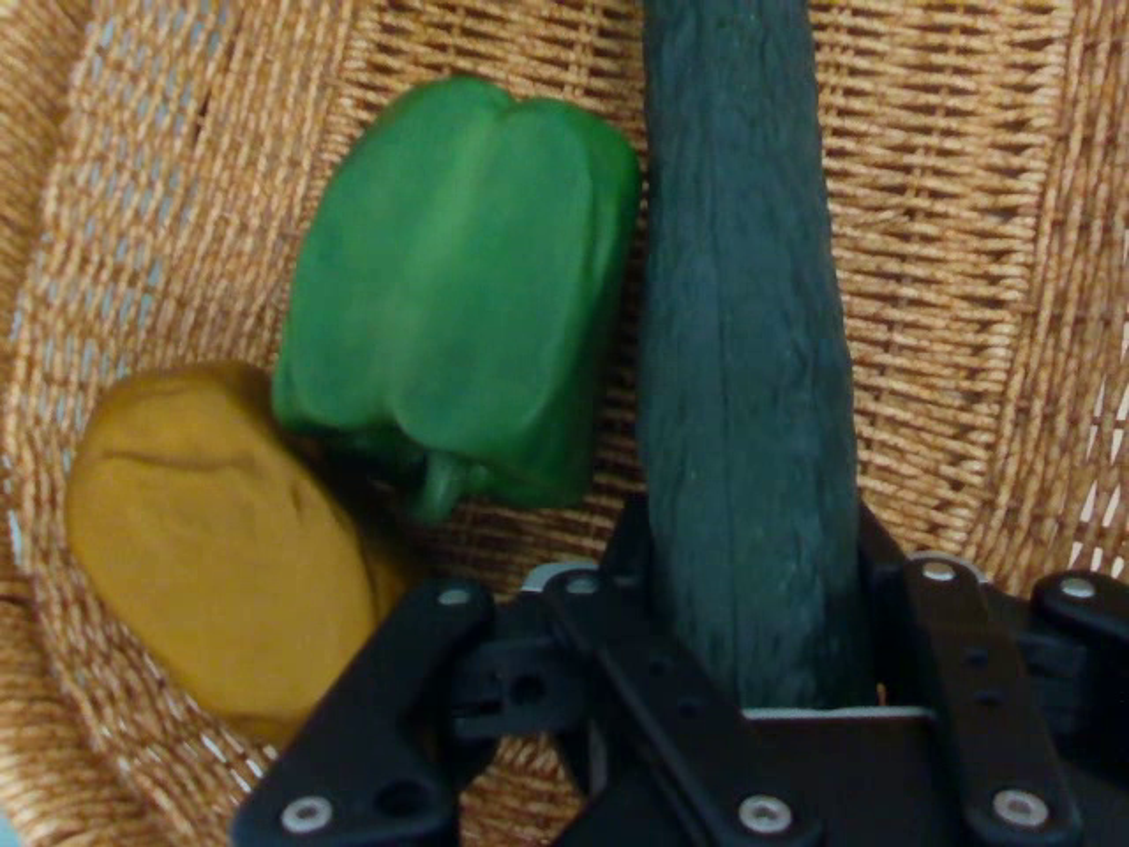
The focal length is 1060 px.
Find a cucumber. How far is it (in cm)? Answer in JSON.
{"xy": [747, 422], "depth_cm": 16.2}
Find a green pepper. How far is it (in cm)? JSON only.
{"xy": [464, 254], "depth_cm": 19.5}
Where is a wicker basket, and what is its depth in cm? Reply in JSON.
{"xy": [173, 131], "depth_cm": 25.8}
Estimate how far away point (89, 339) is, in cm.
24.4
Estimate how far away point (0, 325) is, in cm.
22.6
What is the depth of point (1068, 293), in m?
0.238
